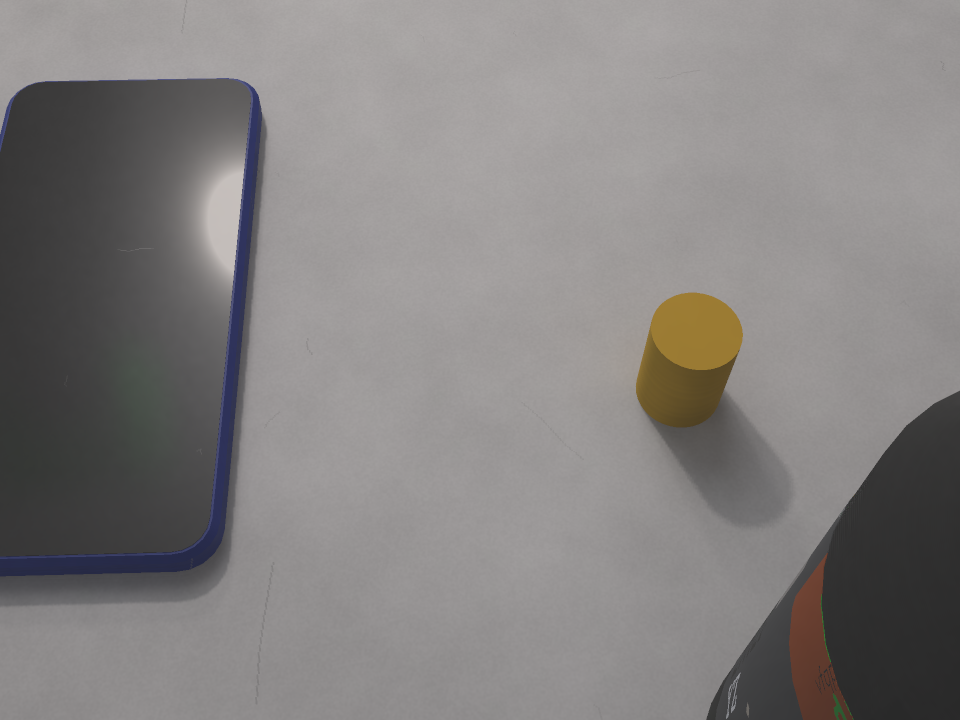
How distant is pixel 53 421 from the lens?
26.2 cm

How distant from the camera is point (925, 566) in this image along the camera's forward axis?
0.425 feet

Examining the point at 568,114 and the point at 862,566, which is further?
the point at 568,114

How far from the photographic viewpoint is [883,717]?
136 mm

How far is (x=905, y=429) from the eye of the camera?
14.8cm

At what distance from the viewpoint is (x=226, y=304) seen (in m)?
0.278

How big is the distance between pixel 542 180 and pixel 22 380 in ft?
0.465

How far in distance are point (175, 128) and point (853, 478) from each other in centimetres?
19.6

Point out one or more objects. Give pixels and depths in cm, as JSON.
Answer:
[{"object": "cap", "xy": [688, 359], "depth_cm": 24.9}]

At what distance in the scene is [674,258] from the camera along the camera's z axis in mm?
296

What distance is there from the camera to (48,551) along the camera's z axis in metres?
0.245

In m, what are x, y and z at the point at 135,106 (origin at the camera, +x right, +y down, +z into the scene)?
(-0.094, -0.069, 0.311)

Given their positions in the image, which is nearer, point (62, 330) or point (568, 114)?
point (62, 330)

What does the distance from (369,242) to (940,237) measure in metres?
0.150

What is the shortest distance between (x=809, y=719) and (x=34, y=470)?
0.176 meters

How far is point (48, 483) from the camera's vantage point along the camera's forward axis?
254 millimetres

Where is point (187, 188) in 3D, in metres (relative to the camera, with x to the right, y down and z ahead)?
(-0.076, -0.045, 0.297)

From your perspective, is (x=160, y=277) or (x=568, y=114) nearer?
(x=160, y=277)
